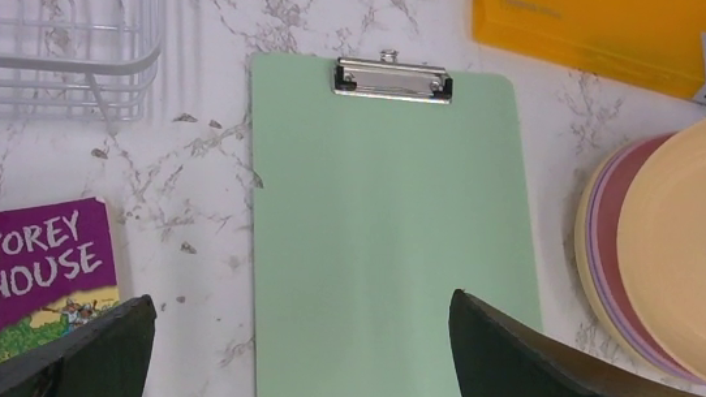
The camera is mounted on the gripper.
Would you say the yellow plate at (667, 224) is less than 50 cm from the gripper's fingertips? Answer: yes
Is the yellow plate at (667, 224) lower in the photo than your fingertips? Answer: no
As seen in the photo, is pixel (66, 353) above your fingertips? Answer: no
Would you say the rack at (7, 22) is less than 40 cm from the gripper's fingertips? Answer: yes
